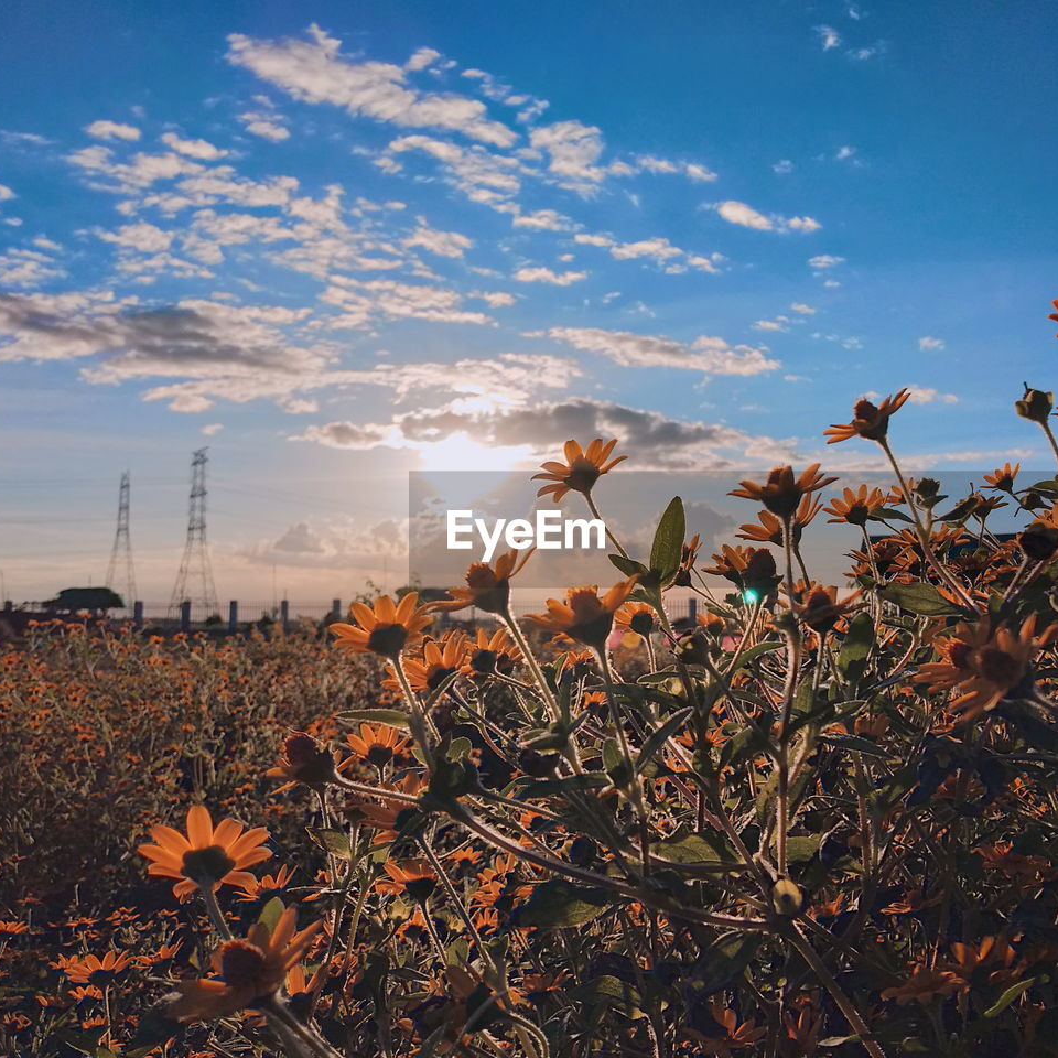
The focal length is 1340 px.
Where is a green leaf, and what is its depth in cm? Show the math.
Position in the image: (561, 905)
Edge pixels: (518, 911), (610, 899)
Size in pixels = √((610 − 518)² + (911 − 899)²) = 93 px
Real size ≈ 4.0 cm
Distance from the camera = focal length × real size ÷ size in pixels = 1340 × 4.0 ÷ 93 = 57.6 cm
